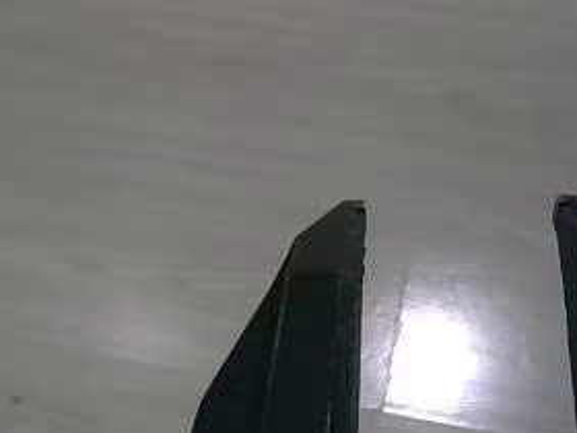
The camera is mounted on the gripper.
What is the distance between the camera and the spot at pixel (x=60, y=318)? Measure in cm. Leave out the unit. 85.1
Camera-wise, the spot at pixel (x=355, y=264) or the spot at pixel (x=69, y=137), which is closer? spot at pixel (x=355, y=264)
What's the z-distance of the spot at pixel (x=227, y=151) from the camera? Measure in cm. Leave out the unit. 86.8
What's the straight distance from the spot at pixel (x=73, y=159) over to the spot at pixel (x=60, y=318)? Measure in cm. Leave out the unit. 16.2
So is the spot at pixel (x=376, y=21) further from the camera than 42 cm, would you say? Yes
